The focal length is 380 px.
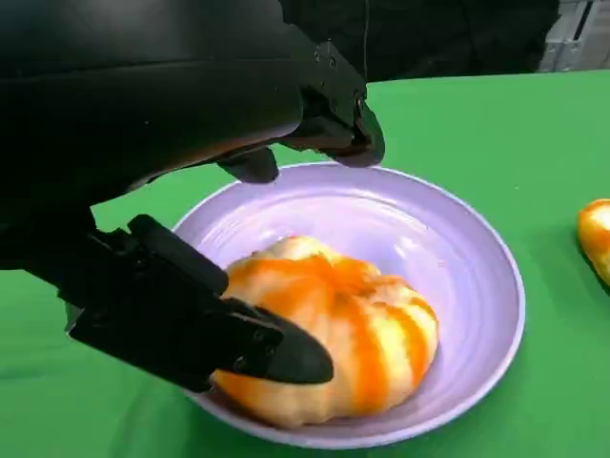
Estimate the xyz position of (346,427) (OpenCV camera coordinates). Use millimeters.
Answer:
(15, 80, 150)

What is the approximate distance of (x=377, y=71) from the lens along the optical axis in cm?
73.1

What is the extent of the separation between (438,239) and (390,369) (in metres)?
0.11

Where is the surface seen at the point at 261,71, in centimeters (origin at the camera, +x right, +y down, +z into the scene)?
(-1.0, -3.3, 7.8)

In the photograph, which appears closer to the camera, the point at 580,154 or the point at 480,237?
the point at 480,237

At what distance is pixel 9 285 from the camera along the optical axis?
0.24 metres

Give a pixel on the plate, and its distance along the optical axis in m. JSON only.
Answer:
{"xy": [476, 248], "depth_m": 0.223}

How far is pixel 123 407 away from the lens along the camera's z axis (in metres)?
0.17

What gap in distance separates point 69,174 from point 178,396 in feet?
0.50

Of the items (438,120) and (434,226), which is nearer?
(434,226)

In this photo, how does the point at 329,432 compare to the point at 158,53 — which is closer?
the point at 158,53

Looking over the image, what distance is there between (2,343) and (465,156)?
354 mm

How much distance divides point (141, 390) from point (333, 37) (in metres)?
0.69

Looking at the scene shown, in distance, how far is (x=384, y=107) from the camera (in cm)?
40.9

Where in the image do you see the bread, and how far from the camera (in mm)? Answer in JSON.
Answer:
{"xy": [329, 329], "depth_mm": 151}

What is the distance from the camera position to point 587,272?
22.3cm

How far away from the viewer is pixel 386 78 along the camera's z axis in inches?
29.11

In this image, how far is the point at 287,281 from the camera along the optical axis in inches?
6.38

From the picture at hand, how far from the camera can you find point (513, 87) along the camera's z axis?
0.43 m
